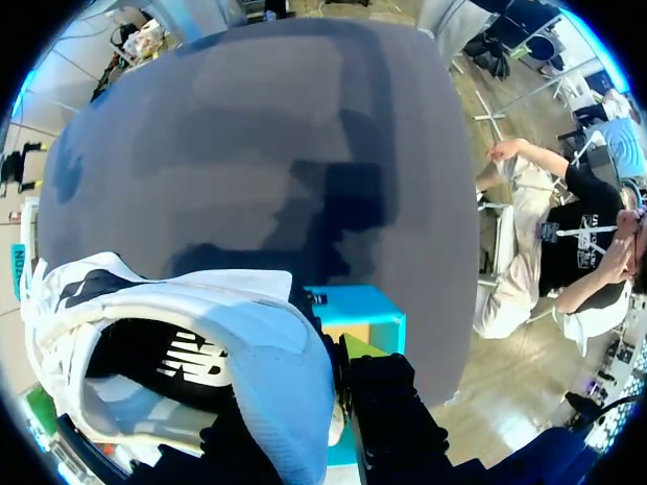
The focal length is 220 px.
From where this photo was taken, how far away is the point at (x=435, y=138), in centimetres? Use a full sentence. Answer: The camera sees the point at (x=435, y=138) at a depth of 35.6 centimeters.
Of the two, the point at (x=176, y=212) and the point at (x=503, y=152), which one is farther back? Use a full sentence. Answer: Comparing how far the point at (x=176, y=212) and the point at (x=503, y=152) are from the camera, the farther is the point at (x=503, y=152).
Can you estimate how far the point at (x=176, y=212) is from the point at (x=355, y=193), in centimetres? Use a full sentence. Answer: The real-world distance between the point at (x=355, y=193) and the point at (x=176, y=212) is approximately 32.6 centimeters.
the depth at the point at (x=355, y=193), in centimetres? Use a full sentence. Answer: The distance from the camera to the point at (x=355, y=193) comes out to 35.4 centimeters.
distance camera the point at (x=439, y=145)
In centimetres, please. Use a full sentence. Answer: Measured from the camera, the point at (x=439, y=145) is 35.7 centimeters away.
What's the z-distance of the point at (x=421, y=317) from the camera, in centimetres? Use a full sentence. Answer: Measured from the camera, the point at (x=421, y=317) is 36.6 centimeters away.
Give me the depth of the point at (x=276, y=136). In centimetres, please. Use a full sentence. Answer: The distance from the camera to the point at (x=276, y=136) comes out to 34.6 centimeters.
